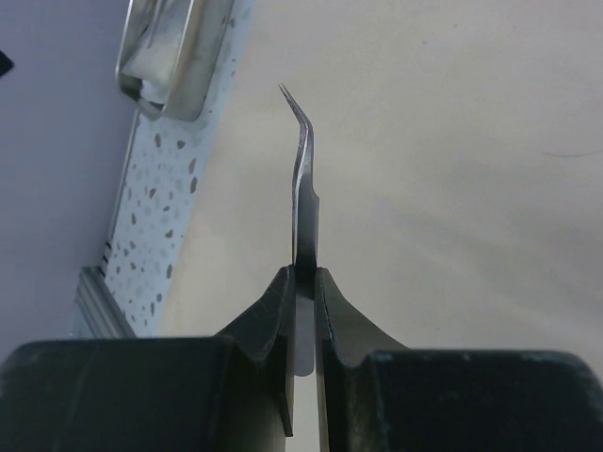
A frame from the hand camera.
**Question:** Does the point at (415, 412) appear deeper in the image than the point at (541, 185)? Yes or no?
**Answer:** no

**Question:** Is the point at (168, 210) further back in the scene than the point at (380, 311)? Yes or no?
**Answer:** yes

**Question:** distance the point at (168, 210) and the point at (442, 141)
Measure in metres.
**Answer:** Just about 0.357 m.

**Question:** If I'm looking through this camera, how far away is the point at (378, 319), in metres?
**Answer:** The point at (378, 319) sits about 0.259 m away.

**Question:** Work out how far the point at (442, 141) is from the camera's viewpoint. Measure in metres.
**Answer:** Around 0.229 m.

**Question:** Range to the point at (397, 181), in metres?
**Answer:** Around 0.250 m.

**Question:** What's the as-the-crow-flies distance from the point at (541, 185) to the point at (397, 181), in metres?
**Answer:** Around 0.085 m, point to point.

